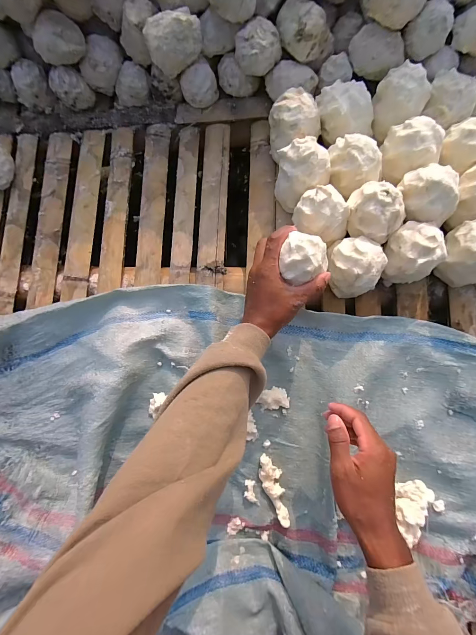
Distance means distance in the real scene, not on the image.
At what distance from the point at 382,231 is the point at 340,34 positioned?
1.204ft

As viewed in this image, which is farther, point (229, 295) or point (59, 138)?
point (59, 138)

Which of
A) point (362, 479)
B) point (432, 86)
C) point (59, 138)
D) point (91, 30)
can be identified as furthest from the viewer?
point (59, 138)

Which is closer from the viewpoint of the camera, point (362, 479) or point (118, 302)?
point (362, 479)

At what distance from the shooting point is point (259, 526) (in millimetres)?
490

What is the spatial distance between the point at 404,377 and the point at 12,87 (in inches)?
35.69

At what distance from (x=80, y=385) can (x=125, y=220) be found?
31.4 centimetres

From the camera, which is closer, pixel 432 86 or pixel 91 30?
pixel 432 86

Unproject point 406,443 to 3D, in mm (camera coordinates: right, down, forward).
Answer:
(270, 201, 478)

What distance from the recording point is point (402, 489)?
462mm

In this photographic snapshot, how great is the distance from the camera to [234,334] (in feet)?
1.239

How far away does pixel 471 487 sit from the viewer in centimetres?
44.8

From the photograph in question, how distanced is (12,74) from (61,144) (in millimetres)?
136

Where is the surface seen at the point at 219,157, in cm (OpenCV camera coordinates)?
(-3.5, -31.0, 55.7)

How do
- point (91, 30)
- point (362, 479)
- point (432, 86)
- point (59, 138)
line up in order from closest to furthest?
point (362, 479), point (432, 86), point (91, 30), point (59, 138)

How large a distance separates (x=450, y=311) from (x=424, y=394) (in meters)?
0.152

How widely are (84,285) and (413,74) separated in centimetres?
65.3

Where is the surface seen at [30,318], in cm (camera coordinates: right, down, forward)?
(-35.4, 0.1, 50.5)

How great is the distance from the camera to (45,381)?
0.536m

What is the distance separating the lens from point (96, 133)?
58.9 centimetres

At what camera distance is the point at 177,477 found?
27.2cm

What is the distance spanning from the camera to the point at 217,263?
1.771 feet

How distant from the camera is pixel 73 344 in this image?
536mm
